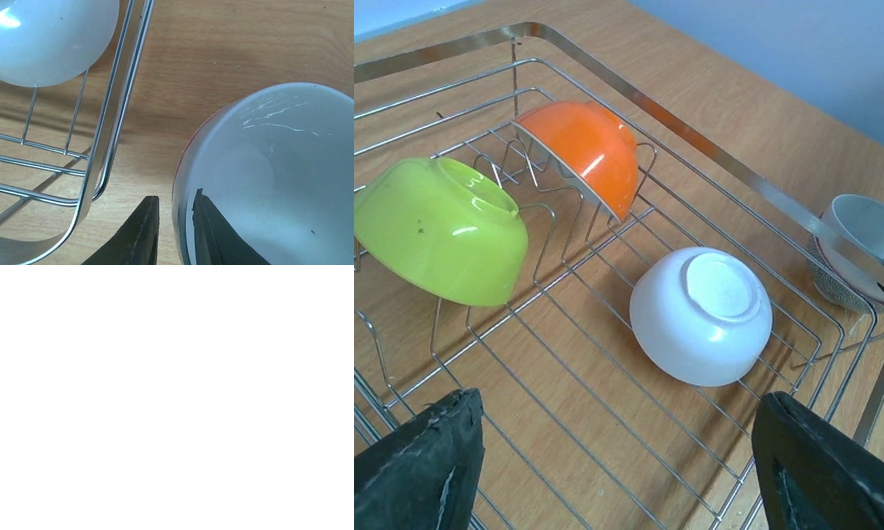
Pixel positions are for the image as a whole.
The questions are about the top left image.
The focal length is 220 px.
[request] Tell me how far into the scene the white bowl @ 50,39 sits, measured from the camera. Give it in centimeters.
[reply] 12 cm.
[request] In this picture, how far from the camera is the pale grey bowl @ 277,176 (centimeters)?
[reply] 14 cm.
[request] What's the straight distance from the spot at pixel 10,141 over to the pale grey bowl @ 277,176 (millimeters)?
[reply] 200 mm.
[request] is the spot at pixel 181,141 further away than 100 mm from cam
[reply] Yep.
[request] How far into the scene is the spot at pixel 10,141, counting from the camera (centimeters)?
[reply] 17 cm.
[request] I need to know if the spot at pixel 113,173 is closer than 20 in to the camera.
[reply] Yep.
